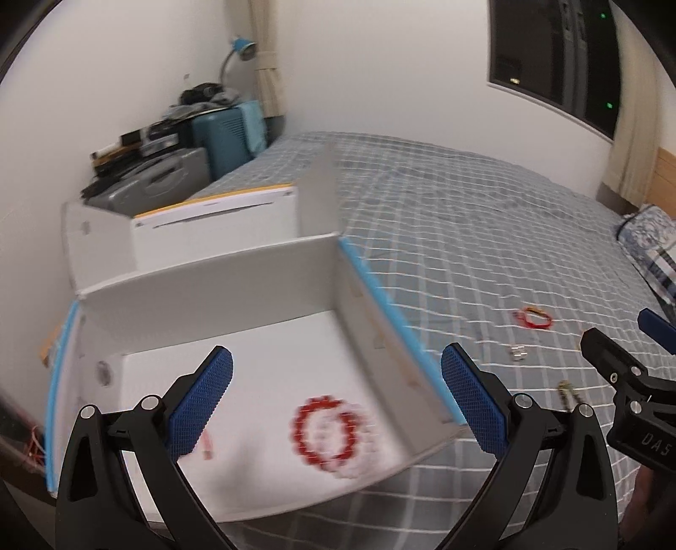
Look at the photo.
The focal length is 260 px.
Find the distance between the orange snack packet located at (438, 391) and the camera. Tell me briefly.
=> I can't tell, because I don't see any orange snack packet.
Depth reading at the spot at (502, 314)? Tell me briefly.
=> Depth: 35.9 cm.
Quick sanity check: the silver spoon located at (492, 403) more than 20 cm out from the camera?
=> I can't spot any silver spoon.
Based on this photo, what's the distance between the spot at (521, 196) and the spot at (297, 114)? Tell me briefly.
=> Looks like 109.0 cm.
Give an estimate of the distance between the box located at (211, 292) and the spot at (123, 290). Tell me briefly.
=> About 11.1 cm, straight-line.
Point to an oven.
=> This photo doesn't show any oven.
